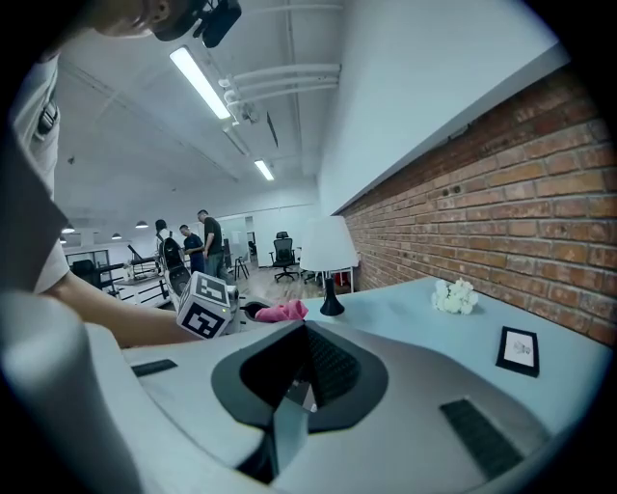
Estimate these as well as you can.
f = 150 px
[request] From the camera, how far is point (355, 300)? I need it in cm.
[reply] That's 60 centimeters.
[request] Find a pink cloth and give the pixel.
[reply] (281, 310)
